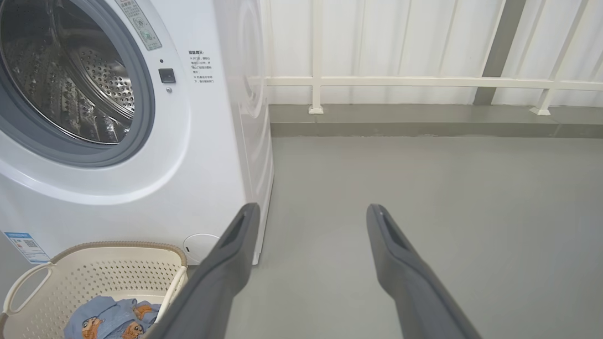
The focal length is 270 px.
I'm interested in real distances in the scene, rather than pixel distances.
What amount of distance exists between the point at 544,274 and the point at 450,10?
998 mm

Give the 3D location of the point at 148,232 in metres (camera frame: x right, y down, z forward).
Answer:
(-0.315, 0.130, 0.565)

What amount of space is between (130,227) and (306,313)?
0.395 metres

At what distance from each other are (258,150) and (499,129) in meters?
1.064

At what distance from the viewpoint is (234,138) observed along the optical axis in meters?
0.443

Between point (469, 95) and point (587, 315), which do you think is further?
point (469, 95)

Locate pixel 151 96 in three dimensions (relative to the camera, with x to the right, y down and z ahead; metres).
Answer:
(-0.234, -0.114, 0.427)

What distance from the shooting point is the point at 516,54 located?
117.9cm

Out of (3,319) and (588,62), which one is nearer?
(3,319)

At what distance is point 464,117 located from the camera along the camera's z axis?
1.175 meters

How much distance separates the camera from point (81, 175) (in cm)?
51.1

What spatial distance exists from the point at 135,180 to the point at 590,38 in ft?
5.406

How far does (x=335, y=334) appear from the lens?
50.9 centimetres

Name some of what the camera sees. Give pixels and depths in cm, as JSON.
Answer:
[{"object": "white railing", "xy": [422, 81], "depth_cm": 115.9}]

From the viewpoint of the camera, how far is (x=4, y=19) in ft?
1.373

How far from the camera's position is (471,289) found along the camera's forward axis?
1.888 ft

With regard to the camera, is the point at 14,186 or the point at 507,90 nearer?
the point at 14,186

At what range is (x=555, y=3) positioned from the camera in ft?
3.214
